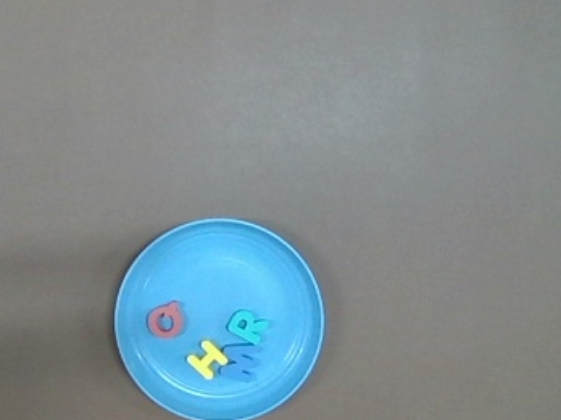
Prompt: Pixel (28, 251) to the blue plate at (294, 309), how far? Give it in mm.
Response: 265

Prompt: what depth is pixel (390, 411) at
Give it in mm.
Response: 633

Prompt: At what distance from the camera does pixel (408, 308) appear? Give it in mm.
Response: 627

